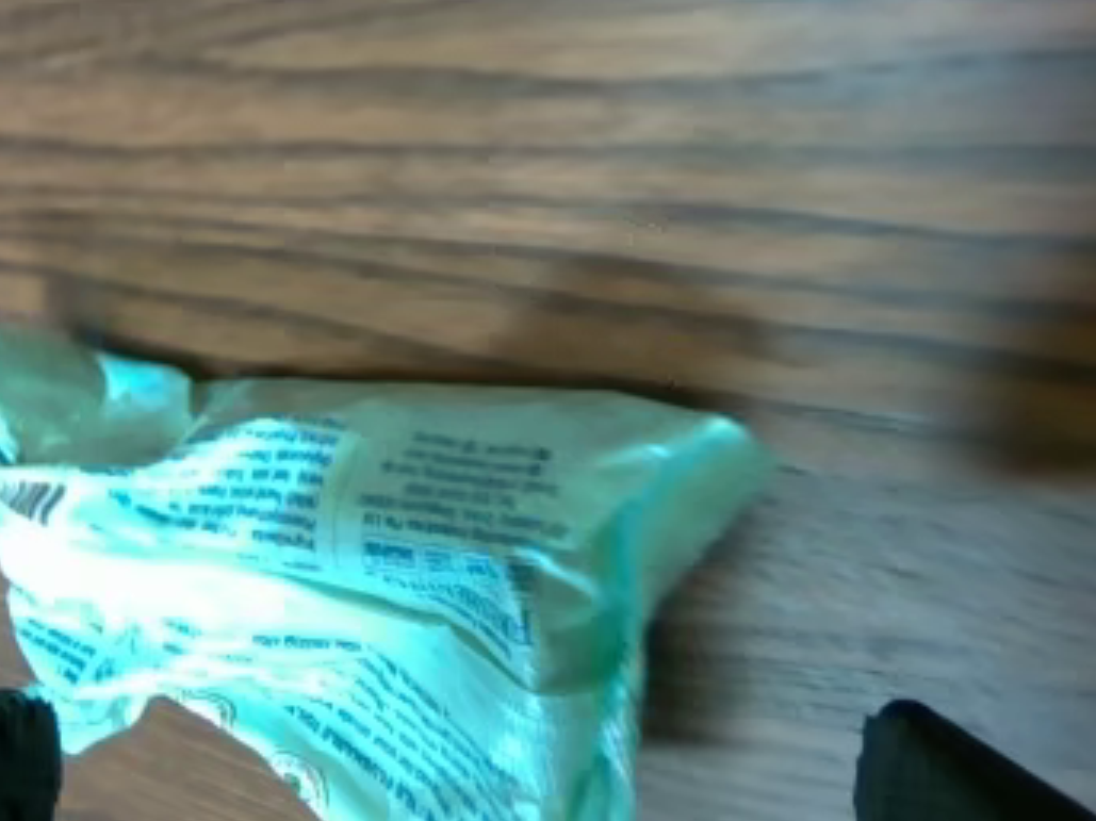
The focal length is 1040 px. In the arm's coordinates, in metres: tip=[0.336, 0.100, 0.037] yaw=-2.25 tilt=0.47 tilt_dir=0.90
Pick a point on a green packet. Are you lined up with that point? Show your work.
Green packet: pixel (365, 563)
Going straight down, the gripper lands at: (562, 627)
Gap right in the picture: about -0.024 m
Gap up in the picture: about 0.001 m
Picture right, in the arm's axes = (cos(yaw), sin(yaw)) = (cos(-2.25), sin(-2.25)) = (-0.628, -0.778)
Picture up, in the arm's axes = (-sin(yaw), cos(yaw)) = (0.778, -0.628)
Move = gap right * picture right + gap up * picture up = -0.024 * (-0.628, -0.778) + 0.001 * (0.778, -0.628) = (0.016, 0.018) m
Goal = tip + move = (0.336, 0.100) + (0.016, 0.018) = (0.352, 0.118) m
Distance to move = sqrt(0.016^2 + 0.018^2) = 0.024 m
Lined up (within 0.02 m)? 0.024 >= 0.02, so no
